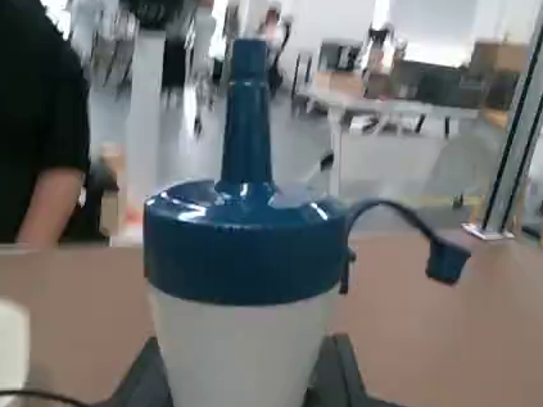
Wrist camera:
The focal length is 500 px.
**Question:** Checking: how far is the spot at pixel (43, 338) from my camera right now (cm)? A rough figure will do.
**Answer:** 42 centimetres

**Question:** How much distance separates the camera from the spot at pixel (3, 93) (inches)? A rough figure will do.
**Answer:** 33 inches

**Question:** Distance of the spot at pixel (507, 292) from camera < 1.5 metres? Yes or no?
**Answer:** Yes

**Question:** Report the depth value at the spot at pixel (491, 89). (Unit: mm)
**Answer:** 2613 millimetres

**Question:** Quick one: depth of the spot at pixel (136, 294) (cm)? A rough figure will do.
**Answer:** 50 centimetres

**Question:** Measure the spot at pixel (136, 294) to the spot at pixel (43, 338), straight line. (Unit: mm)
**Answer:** 103 millimetres

